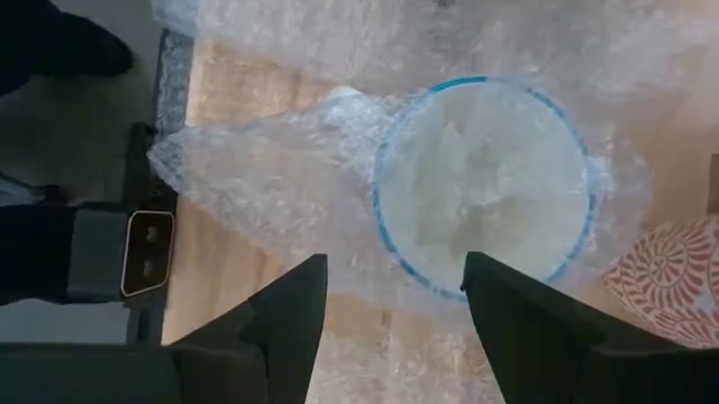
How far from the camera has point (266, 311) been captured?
6.8 centimetres

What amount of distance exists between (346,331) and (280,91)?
169 millimetres

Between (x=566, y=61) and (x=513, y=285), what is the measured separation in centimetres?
25.9

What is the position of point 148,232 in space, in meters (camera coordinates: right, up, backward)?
(-0.115, -0.016, -0.198)

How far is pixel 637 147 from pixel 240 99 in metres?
0.294

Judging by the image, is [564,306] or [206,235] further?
[206,235]

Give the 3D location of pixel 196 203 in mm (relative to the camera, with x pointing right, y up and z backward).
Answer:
(-107, 0, -237)

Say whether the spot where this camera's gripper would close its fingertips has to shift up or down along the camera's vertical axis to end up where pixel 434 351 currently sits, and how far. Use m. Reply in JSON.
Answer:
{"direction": "down", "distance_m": 0.083}

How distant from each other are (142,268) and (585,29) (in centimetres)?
34.6

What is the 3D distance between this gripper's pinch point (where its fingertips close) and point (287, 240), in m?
0.140

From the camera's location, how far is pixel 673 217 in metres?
0.272

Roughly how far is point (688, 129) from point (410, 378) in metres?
0.284

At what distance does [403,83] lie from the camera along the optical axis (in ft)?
0.833

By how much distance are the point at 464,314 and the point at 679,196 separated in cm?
19.1

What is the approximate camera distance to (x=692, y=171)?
10.92 inches

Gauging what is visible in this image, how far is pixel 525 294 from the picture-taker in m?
0.076

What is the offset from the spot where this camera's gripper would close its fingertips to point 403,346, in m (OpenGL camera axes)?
(0.019, -0.078, -0.136)

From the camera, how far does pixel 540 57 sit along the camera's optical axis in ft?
0.883

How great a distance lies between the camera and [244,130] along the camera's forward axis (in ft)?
0.776

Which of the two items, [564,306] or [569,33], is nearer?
[564,306]

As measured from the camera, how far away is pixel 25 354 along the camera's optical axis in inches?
1.34

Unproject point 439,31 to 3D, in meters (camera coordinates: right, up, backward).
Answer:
(0.058, 0.124, -0.261)

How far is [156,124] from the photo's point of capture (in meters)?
0.240

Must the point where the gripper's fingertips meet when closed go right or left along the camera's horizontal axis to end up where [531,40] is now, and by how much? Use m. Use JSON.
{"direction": "right", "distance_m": 0.118}

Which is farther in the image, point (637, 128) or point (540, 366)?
point (637, 128)
